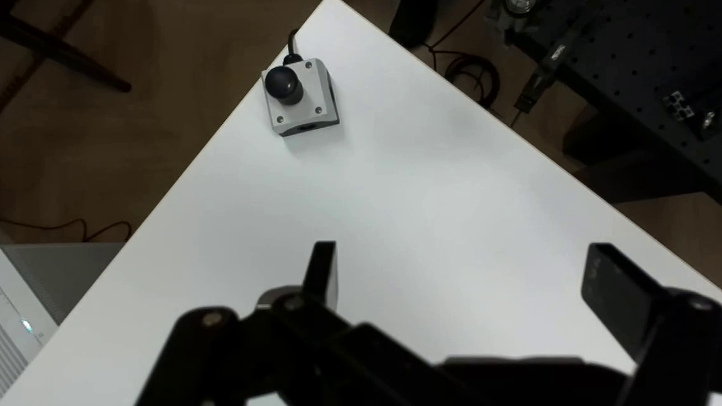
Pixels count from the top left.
quick q: the black knob at column 281, row 83 under 30 cm from the cam?
No.
Quick check: how far is the surface at column 450, row 262 from the black knob at column 281, row 83? Round it.
30 cm.
The surface at column 377, row 263 is how far from the surface at column 314, row 73? Round it.
25 cm.
Distance of the surface at column 485, row 323 from the lens? Round it.
57 cm.
What's the camera depth reading for the surface at column 87, row 305? Round it.
64 cm.
Check whether the distance from the camera to the surface at column 377, row 263 is below 25 cm.
No.
Kindly provide the distance between the surface at column 87, row 305 and the surface at column 485, row 323. Round it.
53 cm.
Can you tell how far the surface at column 71, row 359 is from the camera? Round it.
64 cm.
